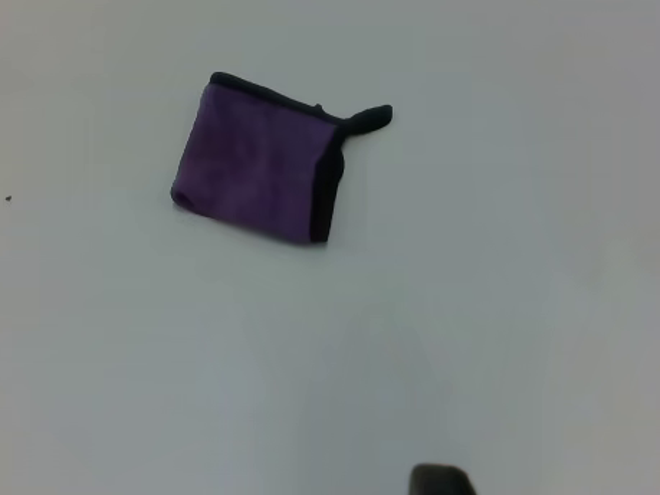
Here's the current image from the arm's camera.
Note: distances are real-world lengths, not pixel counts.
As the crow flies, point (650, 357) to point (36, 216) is 40 centimetres.
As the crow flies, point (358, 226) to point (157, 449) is 20 centimetres.
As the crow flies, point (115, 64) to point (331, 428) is 33 centimetres.
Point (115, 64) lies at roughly 65 centimetres from the camera.
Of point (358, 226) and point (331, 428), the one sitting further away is point (358, 226).
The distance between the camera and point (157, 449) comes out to 49 centimetres.
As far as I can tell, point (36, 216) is 57 centimetres from the camera.
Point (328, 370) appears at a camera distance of 52 centimetres.
